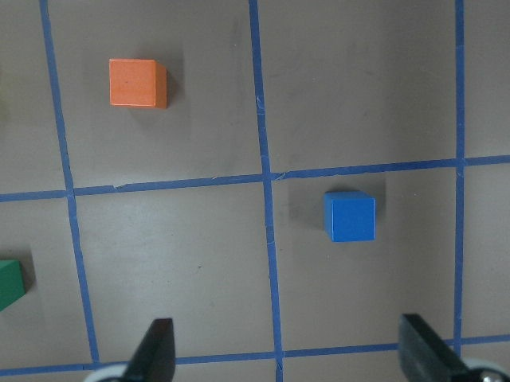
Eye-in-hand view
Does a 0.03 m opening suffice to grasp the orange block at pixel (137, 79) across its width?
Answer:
nope
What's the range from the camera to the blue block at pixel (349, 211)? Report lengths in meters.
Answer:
I'd say 0.413 m.
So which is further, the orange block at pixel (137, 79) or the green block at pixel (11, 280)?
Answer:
Probably the green block.
